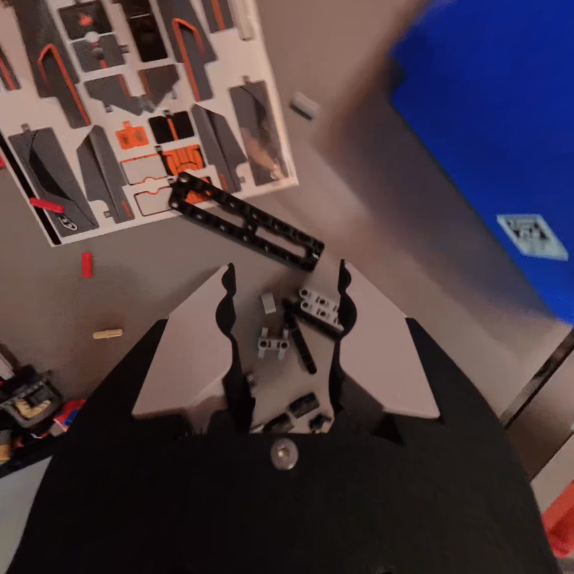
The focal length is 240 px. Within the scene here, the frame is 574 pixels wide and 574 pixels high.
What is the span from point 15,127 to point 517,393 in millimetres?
453

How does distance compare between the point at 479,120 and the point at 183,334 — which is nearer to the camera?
the point at 183,334

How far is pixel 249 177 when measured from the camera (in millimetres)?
160

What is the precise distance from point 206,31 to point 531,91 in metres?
0.165

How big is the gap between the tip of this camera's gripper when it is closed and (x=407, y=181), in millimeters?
112

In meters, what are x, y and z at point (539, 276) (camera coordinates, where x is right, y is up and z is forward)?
(0.208, 0.009, 0.199)

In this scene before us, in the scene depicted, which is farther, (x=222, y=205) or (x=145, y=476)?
(x=222, y=205)

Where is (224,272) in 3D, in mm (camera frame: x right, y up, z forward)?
(-31, 7, 118)

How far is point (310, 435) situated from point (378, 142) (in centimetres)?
18.6

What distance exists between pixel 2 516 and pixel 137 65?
331 millimetres

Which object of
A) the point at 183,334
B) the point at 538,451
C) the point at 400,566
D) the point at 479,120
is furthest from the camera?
the point at 538,451

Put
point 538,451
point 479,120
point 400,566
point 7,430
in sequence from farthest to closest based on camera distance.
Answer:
point 538,451 → point 7,430 → point 479,120 → point 400,566

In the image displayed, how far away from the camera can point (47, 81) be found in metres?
0.131

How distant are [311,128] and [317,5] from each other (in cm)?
6.5

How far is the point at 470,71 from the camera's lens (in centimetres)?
10.9

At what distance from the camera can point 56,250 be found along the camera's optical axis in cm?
15.0

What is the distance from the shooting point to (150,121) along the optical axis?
0.469 ft

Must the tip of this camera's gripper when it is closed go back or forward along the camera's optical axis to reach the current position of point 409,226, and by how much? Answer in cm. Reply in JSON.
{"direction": "forward", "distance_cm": 3.4}

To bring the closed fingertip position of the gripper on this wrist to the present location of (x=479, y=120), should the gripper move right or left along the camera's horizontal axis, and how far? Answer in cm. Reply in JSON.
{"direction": "right", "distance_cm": 10.0}

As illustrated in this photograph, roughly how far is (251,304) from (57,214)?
5.14 inches

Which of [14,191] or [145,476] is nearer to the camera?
[145,476]

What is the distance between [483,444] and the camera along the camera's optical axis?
2.16 inches

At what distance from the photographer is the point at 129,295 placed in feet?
0.537

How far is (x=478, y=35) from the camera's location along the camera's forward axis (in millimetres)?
96

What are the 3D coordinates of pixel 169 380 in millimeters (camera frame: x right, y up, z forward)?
(-33, -26, 68)

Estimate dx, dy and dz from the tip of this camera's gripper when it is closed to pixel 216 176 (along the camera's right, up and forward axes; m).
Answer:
(-0.046, 0.057, 0.004)

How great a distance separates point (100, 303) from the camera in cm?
16.1
